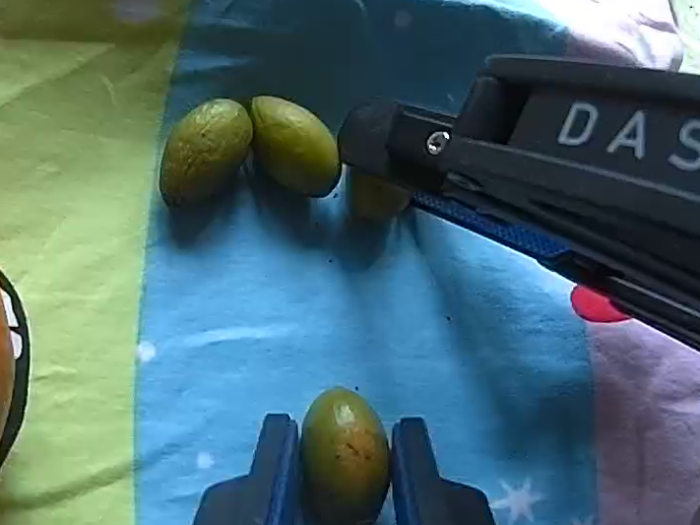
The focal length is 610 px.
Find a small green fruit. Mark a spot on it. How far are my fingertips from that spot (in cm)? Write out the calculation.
Where the fingertips would meet: at (351, 441), depth ≈ 13.1 cm
Small green fruit: at (205, 148), depth ≈ 13.0 cm
Forward = object depth − fingertip depth = 13.0 − 13.1 = -0.1 cm
Right of the fingertips ≈ -3.3 cm
Down from the fingertips ≈ -6.5 cm
Total distance = √(forward² + right² + down²) = √((-0.1)² + (-3.3)² + (-6.5)²) = 7.3 cm
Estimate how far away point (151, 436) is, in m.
0.117
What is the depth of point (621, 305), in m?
0.143
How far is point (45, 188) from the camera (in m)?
0.123
